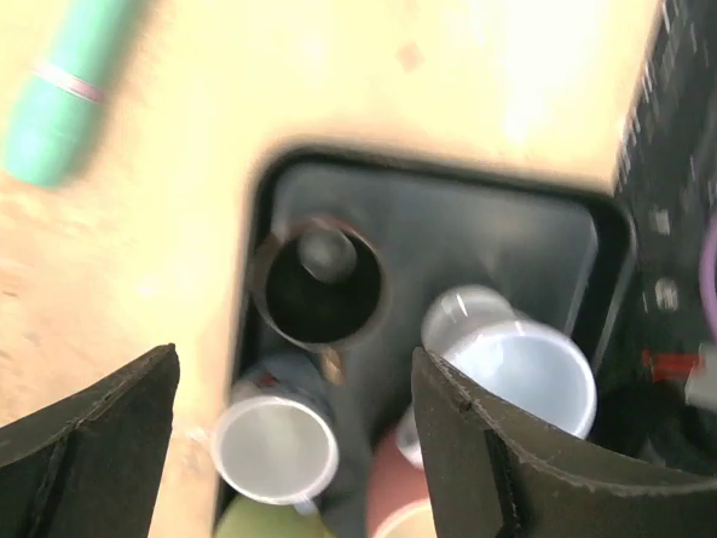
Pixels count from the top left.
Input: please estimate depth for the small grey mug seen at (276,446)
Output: about 11.9 inches
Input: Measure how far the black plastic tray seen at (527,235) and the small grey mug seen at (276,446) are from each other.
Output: about 8.3 inches
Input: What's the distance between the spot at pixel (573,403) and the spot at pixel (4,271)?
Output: about 14.7 inches
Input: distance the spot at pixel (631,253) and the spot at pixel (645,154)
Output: about 2.5 inches
